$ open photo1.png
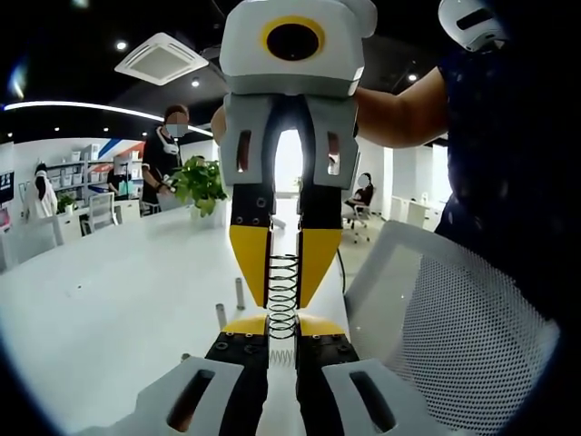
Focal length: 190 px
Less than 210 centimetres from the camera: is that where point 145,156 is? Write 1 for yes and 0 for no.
1

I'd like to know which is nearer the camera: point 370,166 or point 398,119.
point 398,119

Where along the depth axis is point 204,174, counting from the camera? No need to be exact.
~73 centimetres

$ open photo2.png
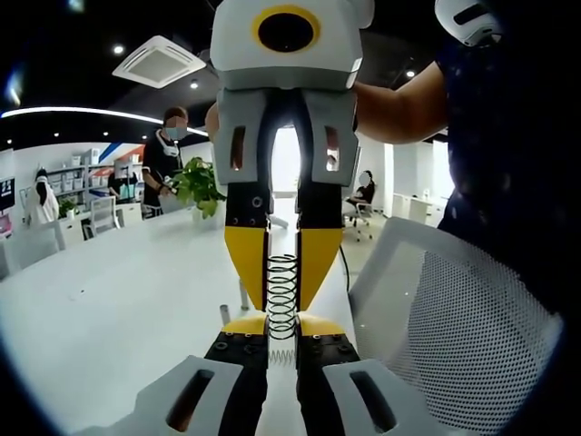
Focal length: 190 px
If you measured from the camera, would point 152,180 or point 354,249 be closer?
point 152,180

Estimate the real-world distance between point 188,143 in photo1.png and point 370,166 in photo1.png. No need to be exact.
~535 centimetres

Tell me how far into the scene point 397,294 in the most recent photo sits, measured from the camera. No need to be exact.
~24 centimetres

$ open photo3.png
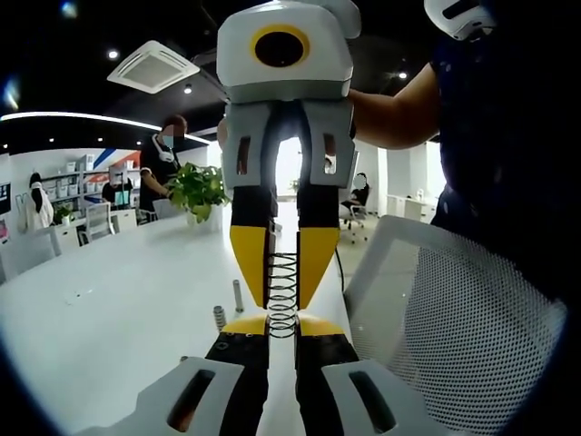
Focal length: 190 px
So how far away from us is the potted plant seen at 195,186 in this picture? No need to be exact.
~74 centimetres

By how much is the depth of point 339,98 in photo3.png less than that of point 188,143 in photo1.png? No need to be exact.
493 centimetres

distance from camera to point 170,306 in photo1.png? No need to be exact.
~28 centimetres

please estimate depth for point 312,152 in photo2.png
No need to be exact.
~10 centimetres

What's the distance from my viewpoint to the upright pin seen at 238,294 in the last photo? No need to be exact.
~29 centimetres

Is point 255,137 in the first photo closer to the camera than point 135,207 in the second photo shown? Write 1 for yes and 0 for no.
1

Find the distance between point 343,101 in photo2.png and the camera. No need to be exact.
~9 centimetres

